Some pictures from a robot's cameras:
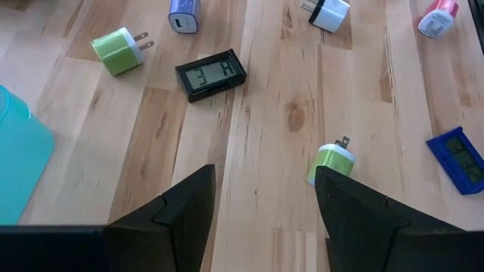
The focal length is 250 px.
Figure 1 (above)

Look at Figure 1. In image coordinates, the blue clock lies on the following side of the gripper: right.
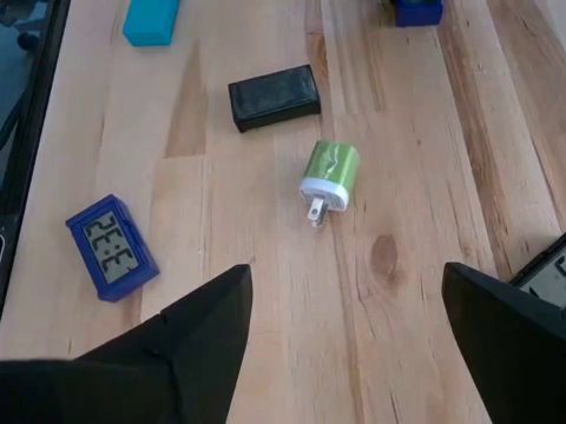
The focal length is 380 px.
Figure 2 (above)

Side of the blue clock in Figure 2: left.
